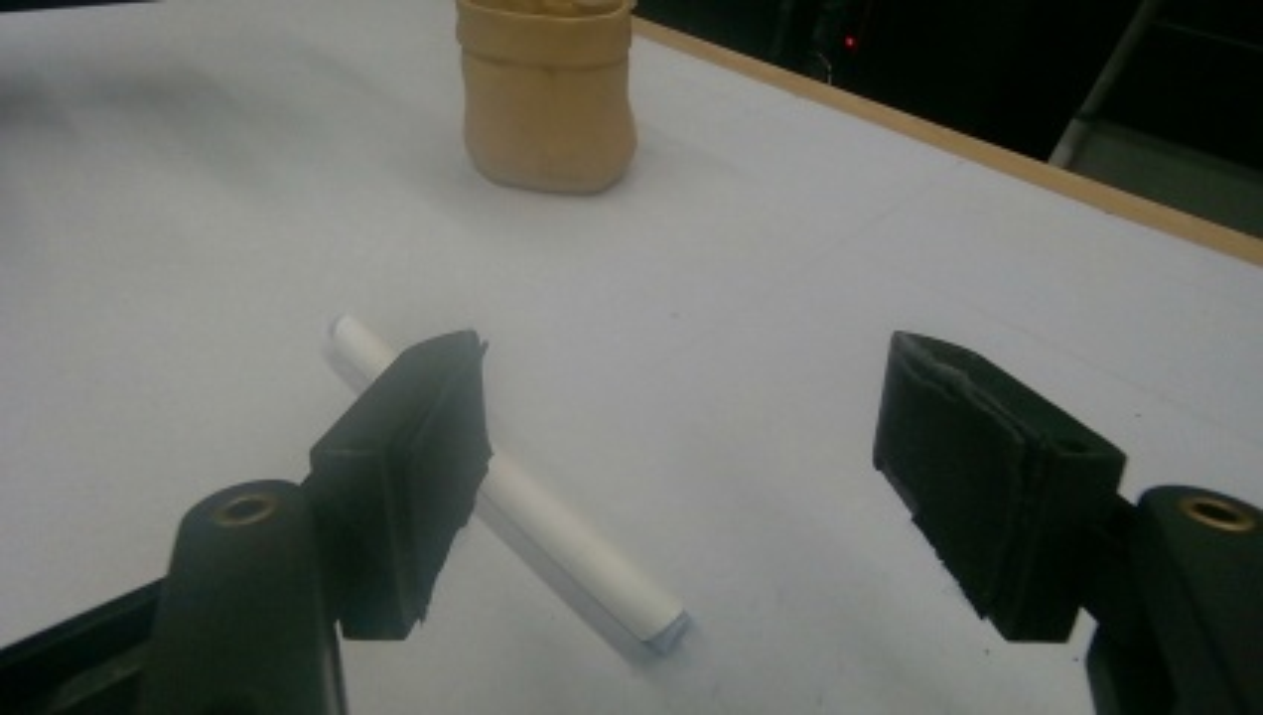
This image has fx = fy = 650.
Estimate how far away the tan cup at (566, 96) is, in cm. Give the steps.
Actual span ≈ 7.2 cm
Edge pixels: (466, 96), (627, 96)
Span in pixels = 627 - 466 = 161 px
Depth = focal length * actual span / span in pixels = 650 * 7.2 / 161 = 29.1 cm
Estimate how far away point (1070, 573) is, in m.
0.069
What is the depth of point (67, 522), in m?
0.160
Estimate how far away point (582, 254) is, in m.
0.272
